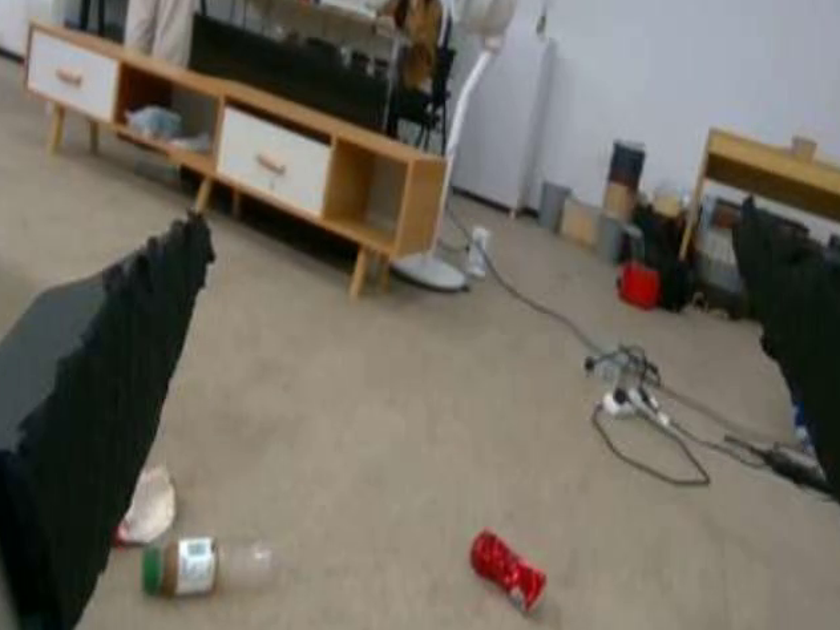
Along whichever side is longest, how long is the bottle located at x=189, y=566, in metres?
0.18
